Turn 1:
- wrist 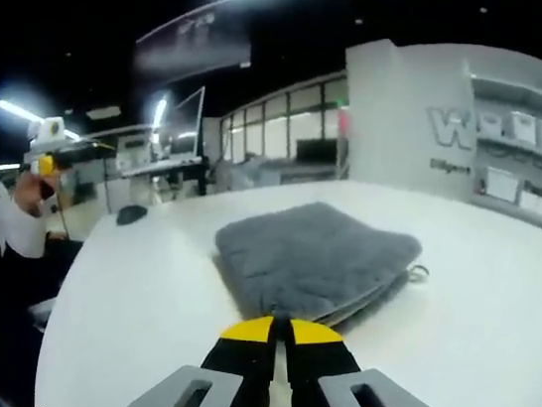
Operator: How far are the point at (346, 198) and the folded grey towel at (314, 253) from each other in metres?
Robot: about 0.51 m
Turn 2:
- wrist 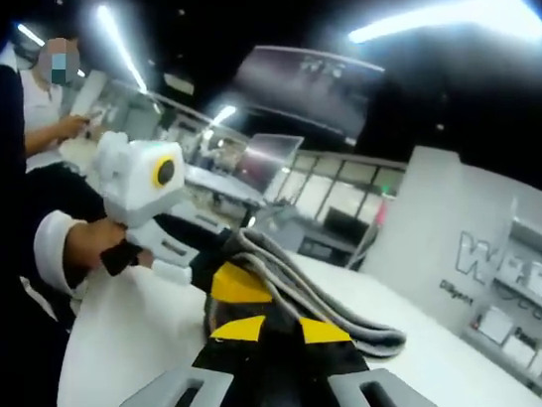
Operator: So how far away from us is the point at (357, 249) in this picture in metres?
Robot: about 2.74 m
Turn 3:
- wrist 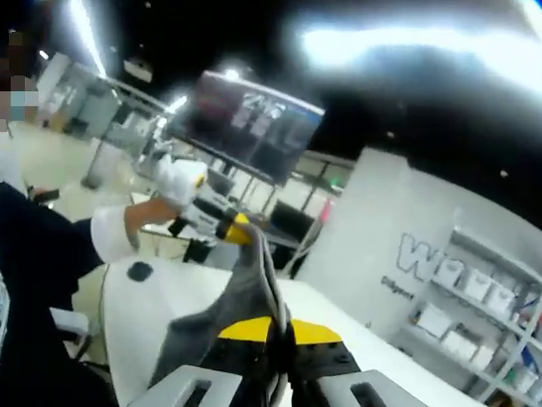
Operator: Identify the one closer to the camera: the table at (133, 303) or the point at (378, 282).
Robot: the table at (133, 303)
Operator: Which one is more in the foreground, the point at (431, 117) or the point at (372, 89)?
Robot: the point at (431, 117)
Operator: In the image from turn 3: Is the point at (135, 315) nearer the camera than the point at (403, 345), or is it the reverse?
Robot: the point at (135, 315)
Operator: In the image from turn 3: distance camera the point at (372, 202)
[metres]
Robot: about 2.76 m
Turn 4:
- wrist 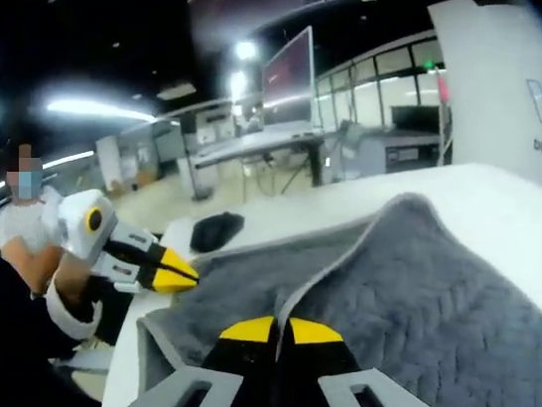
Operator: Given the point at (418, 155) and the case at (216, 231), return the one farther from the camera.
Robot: the point at (418, 155)
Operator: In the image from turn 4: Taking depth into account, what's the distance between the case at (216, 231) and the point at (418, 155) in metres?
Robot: about 2.36 m
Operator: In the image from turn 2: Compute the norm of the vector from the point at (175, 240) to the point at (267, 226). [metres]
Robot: about 2.50 m
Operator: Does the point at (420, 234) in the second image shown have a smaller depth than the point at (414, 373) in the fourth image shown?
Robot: no
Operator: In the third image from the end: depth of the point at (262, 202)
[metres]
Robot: about 0.66 m
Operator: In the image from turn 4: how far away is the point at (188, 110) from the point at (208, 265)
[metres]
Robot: about 4.88 m
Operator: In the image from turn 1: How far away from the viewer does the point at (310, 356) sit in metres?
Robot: about 0.06 m
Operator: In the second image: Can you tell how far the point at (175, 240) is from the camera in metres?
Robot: about 0.16 m
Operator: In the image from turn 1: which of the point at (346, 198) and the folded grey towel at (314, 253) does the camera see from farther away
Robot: the point at (346, 198)
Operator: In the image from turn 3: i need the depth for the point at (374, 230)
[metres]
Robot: about 2.64 m
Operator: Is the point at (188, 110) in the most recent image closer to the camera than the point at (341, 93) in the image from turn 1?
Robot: no
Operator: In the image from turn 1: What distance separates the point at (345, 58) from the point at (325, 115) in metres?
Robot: about 1.25 m
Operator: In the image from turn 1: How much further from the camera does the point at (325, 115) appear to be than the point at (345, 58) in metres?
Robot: about 1.01 m
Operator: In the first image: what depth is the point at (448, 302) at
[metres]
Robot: about 0.15 m
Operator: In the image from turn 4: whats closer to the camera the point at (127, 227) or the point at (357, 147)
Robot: the point at (127, 227)
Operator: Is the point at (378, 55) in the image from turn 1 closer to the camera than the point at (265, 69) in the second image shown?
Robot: no
